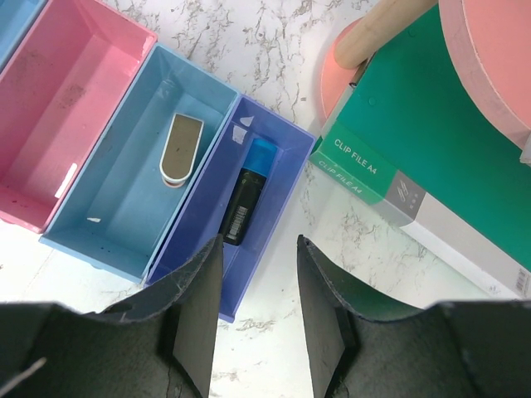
- Please estimate the real-world length of the blue-capped black marker, taking its longest visible dimension.
[a] 5 cm [b] 23 cm [c] 11 cm
- c
- Would the blue-capped black marker go between two walls 1.2 cm apart?
[a] No [b] Yes
- a
